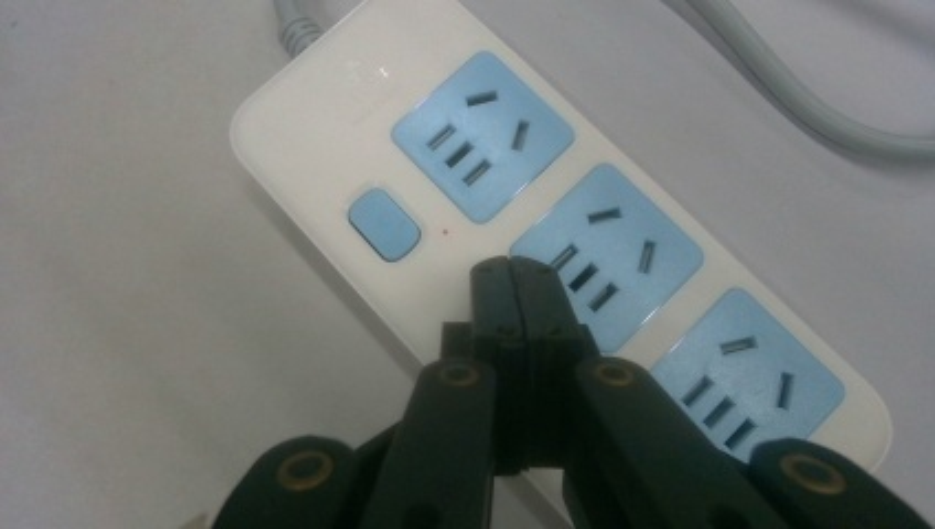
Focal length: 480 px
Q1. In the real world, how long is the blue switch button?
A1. approx. 1.8 centimetres

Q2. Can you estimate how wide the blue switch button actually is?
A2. approx. 1.1 centimetres

